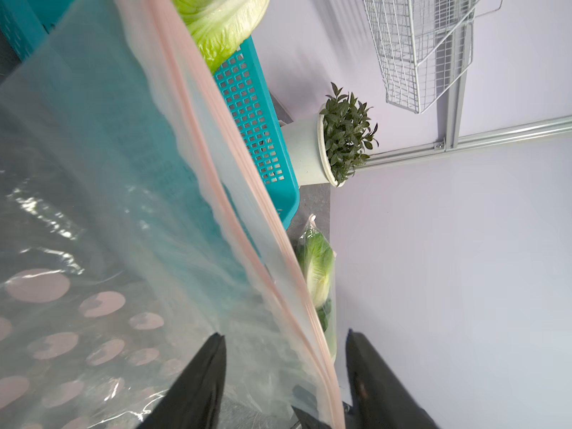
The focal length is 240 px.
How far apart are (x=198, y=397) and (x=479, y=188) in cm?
90.5

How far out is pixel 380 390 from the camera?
0.221 ft

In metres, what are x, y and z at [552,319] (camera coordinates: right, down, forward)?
(0.648, 0.239, 0.600)

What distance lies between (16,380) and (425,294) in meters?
0.836

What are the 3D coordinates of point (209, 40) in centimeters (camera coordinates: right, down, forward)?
(-8.5, -18.1, 26.5)

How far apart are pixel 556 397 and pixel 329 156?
29.02 inches

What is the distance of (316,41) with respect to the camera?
49.0 cm

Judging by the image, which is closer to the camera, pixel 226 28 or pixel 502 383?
pixel 226 28

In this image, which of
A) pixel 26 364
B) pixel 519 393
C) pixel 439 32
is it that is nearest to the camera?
pixel 26 364

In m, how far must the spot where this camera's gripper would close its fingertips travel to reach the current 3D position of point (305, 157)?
0.422

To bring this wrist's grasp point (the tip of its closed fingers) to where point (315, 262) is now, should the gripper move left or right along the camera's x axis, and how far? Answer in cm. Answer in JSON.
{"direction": "right", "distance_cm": 7.1}

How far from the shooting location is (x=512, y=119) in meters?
0.662

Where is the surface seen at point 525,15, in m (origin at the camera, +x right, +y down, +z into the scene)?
(0.421, -0.328, 0.426)

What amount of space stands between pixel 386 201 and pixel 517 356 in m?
0.494

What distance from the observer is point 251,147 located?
0.404 m

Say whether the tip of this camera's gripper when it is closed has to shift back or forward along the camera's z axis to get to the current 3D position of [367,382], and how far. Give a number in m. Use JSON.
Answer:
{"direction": "back", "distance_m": 0.021}

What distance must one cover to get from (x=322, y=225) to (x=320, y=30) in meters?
0.510

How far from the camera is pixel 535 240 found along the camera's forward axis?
2.124 ft

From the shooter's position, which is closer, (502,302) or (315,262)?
(315,262)

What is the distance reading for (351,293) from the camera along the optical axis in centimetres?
81.5

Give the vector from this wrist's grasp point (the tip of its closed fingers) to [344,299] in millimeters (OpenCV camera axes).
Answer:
(197, 220, 724)

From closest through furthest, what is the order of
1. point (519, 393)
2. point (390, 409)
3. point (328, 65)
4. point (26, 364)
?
point (390, 409) → point (26, 364) → point (328, 65) → point (519, 393)

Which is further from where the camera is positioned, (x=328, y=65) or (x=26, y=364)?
(x=328, y=65)

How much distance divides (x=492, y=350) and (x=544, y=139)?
562 millimetres

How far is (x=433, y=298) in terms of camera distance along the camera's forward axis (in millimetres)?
717

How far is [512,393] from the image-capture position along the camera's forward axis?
59.9 cm

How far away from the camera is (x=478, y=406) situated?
0.620m
